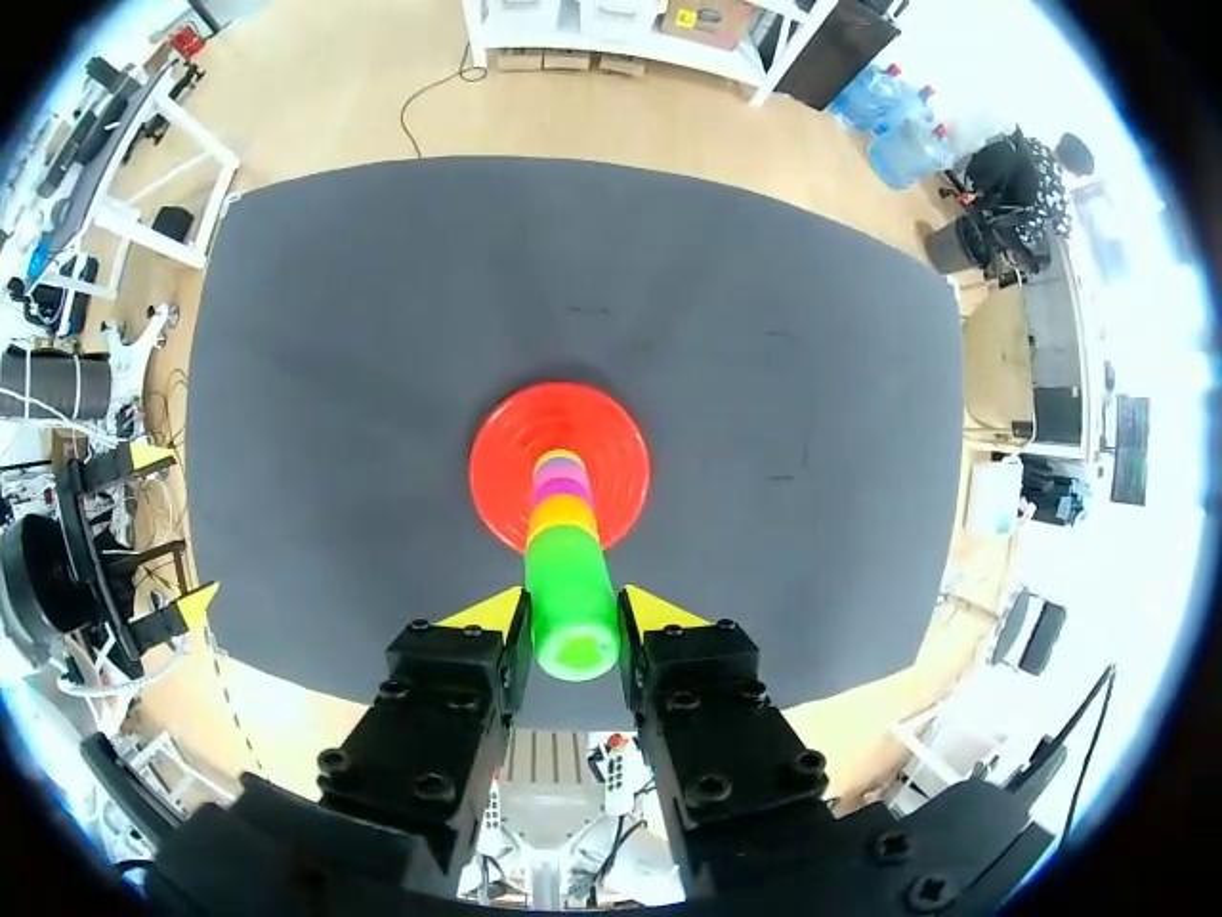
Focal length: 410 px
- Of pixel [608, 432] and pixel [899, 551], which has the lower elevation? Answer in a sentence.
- It's pixel [899, 551].
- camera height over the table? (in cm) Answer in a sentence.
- It's 39.0 centimetres up.
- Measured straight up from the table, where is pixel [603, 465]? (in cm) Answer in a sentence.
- It's 2.1 centimetres up.
